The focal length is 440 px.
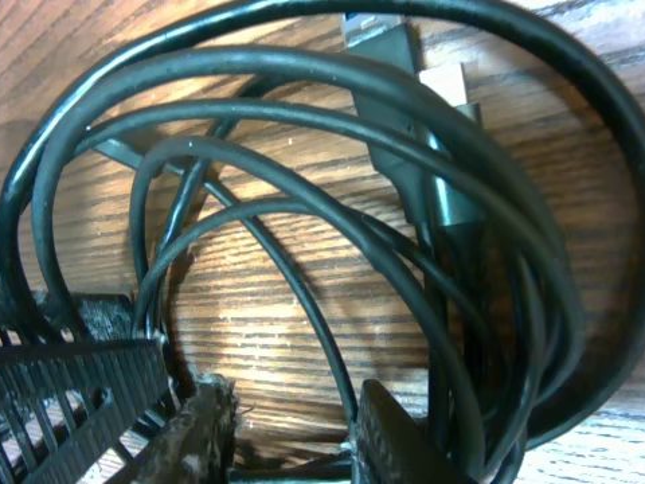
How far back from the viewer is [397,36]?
8.3 cm

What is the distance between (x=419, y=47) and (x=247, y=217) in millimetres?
55

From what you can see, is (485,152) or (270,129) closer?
(485,152)

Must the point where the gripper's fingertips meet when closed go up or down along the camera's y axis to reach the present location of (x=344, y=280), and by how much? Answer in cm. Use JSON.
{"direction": "up", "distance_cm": 2.5}

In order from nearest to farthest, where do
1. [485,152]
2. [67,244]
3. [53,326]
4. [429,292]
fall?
[485,152] → [429,292] → [53,326] → [67,244]

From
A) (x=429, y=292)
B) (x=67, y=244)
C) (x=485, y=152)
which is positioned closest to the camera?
(x=485, y=152)

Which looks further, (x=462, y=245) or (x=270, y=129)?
(x=270, y=129)

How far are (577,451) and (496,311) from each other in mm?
35

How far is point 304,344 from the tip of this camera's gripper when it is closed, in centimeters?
2.6

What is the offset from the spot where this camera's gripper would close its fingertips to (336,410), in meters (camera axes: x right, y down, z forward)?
(0.008, 0.012, 0.026)

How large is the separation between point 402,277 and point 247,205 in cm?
4.6

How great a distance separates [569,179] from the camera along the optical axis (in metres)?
0.082

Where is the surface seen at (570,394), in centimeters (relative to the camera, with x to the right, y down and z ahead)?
(5.0, 3.1, 9.0)

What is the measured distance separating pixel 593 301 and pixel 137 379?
0.108 m

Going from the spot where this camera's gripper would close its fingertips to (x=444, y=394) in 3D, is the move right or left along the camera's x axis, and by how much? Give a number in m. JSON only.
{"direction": "right", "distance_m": 0.030}

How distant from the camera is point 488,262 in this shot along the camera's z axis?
0.088 m

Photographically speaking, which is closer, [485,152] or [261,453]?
[485,152]

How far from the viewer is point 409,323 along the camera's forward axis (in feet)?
0.341

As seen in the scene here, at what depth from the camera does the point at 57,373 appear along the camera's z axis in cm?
9.6

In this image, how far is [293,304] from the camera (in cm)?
11.8

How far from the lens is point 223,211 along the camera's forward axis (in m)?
0.110

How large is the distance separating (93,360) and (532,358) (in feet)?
0.316

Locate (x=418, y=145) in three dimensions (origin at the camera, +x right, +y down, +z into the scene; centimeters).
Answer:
(1.5, -1.5, 7.0)

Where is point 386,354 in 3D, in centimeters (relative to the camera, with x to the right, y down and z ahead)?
(1.6, 2.8, 10.9)

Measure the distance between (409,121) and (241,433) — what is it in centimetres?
11.2

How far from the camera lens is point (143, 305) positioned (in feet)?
0.430

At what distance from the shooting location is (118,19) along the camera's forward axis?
0.397ft
